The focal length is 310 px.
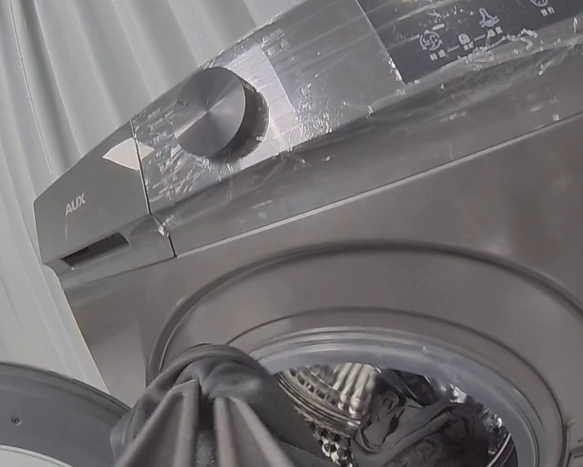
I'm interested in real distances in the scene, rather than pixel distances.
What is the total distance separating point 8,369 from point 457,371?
1.263ft

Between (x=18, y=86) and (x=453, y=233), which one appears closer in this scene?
(x=453, y=233)

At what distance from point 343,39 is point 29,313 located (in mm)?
1771

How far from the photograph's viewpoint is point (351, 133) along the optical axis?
17.2cm

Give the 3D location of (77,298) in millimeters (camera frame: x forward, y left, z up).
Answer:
(305, 244, -80)

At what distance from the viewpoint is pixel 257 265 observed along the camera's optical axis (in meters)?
0.223

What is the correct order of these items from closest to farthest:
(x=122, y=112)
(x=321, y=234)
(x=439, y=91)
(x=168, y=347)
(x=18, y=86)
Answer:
(x=439, y=91)
(x=321, y=234)
(x=168, y=347)
(x=122, y=112)
(x=18, y=86)

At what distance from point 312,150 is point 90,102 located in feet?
3.235

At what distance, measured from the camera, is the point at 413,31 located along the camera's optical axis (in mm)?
151

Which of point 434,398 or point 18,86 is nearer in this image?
point 434,398

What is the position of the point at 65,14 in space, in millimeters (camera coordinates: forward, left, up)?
(769, 751, 800)

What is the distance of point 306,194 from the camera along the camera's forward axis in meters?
0.192

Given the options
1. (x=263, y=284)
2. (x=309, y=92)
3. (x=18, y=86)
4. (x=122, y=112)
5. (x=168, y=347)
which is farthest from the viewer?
(x=18, y=86)

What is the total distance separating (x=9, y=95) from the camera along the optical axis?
3.042 feet

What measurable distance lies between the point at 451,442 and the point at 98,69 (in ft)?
3.908

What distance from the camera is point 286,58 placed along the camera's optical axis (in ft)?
0.580

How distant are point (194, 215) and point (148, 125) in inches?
3.28

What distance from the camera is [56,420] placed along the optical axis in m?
0.219

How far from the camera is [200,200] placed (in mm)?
212

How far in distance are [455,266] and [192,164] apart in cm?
17.9

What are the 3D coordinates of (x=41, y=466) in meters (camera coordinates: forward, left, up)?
(0.203, 0.229, -0.244)

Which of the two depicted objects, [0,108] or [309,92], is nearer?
[309,92]

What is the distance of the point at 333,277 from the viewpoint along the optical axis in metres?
0.211
